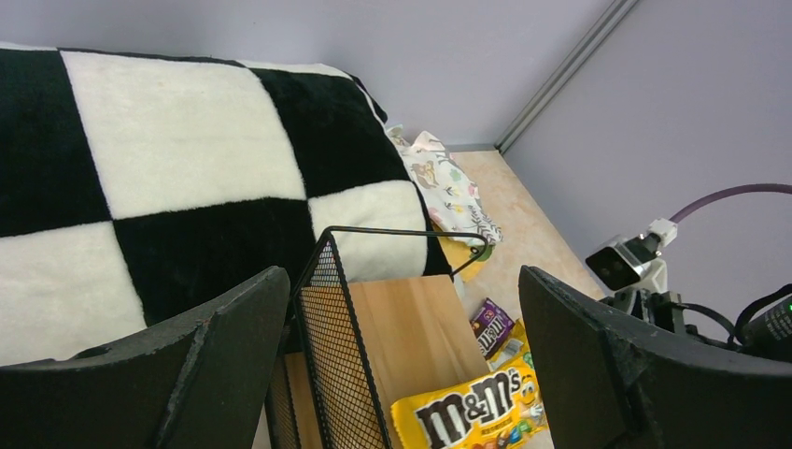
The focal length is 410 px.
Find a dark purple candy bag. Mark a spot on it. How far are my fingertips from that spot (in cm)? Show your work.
Where the fingertips would meet: pixel (402, 277), depth ≈ 14.9 cm
Dark purple candy bag: pixel (490, 325), depth ≈ 58.7 cm
Forward = object depth - fingertip depth = 58.7 - 14.9 = 43.8 cm
Right of the fingertips ≈ 12.8 cm
Down from the fingertips ≈ 12.7 cm
Straight-line distance = √(forward² + right² + down²) = √(43.8² + 12.8² + 12.7²) = 47.4 cm
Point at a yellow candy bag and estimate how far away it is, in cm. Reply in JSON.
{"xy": [482, 413], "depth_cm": 25.7}
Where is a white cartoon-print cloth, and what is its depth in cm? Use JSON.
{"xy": [449, 189], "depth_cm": 73.4}
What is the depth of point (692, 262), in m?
0.736
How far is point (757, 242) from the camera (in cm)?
66.1
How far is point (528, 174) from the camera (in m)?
0.969
